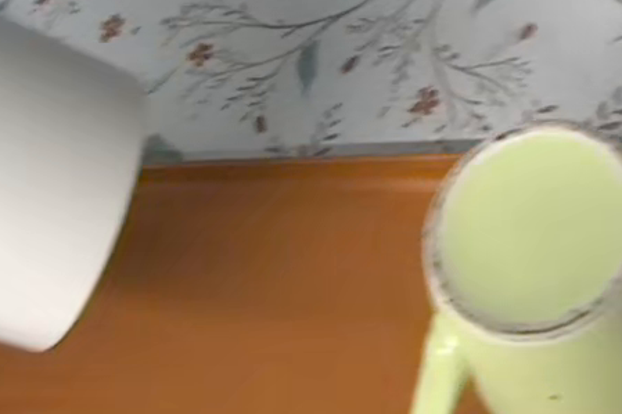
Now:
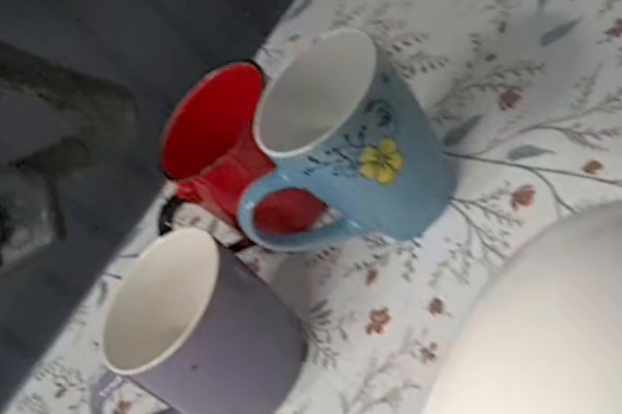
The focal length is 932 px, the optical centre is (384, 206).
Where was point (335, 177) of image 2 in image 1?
out of view
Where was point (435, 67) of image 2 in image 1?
out of view
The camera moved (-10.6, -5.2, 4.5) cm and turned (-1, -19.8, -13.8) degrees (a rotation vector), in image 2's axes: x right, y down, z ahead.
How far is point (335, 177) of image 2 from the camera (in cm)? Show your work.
In image 1: out of view, so can't triangulate
Depth by eye ≈ 48.9 cm
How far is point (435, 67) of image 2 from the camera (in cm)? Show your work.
In image 1: out of view, so can't triangulate
Depth by eye ≈ 63.1 cm
